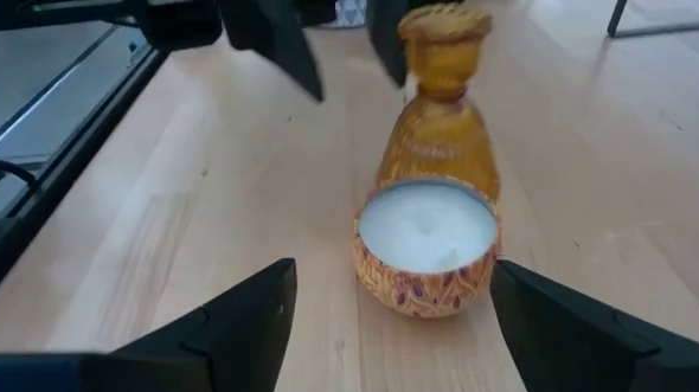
- Quick one: in the hand's frame, is the amber holder near 440,113 up or down from the tool line, and how far in m?
- Should be 0.037 m up.
- Sideways adjustment for the amber holder near 440,113 in m?
- Around 0.024 m right.
- Along the line the hand is pointing, how far ahead of the fingertips does the amber holder near 440,113 lie in m?
- Approx. 0.080 m.
